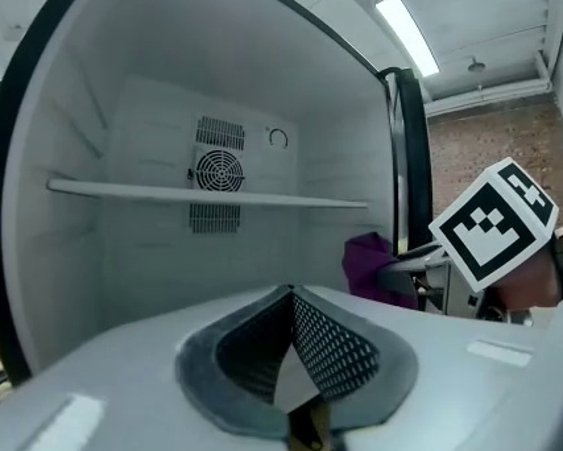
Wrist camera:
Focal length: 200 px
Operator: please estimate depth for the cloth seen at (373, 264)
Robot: About 23.4 cm
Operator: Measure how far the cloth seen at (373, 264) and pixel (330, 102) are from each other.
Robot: About 28.2 cm
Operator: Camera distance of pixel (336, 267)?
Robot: About 35.0 cm
